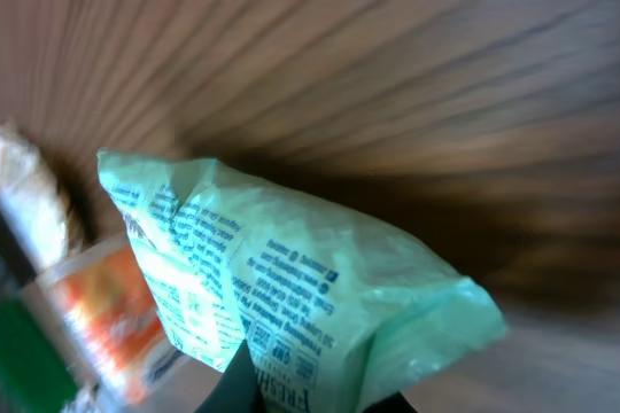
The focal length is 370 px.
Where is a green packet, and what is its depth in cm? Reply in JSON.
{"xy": [279, 270], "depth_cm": 7.1}
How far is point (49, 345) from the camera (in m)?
0.177
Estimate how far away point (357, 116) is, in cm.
8.6
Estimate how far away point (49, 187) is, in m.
0.229
